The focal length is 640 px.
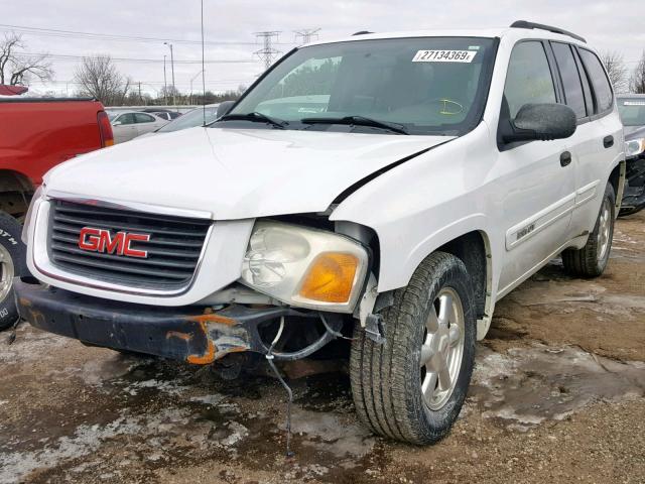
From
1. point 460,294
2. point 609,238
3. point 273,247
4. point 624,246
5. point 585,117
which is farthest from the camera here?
point 624,246

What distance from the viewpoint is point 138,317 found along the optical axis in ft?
7.72

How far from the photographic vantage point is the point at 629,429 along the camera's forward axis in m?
2.89

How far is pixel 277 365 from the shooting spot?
3385mm

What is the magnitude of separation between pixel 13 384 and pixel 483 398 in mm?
2505

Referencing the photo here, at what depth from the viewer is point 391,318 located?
247cm

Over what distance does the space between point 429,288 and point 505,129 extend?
1124 millimetres

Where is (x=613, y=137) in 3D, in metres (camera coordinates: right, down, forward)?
(2.27, -0.81, 4.97)

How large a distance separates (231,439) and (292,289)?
0.99 meters

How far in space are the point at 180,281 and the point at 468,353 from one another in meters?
1.42

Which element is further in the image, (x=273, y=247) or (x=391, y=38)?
(x=391, y=38)

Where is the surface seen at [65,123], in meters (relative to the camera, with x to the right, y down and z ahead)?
(-1.87, -0.86, 4.63)

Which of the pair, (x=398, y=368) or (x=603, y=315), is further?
(x=603, y=315)

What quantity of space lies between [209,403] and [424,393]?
3.70ft

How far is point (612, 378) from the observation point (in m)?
3.46

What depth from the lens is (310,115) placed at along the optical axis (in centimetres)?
347

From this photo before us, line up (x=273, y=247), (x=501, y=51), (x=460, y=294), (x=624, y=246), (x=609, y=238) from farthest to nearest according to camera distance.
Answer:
(x=624, y=246) > (x=609, y=238) > (x=501, y=51) > (x=460, y=294) > (x=273, y=247)

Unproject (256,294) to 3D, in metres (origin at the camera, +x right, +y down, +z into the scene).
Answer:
(-0.24, 0.19, 2.34)

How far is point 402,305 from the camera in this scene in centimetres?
248

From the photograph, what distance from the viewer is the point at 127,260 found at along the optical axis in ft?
8.04

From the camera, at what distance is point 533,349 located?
3.87 metres

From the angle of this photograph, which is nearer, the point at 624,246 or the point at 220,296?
the point at 220,296

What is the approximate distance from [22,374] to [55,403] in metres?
0.51
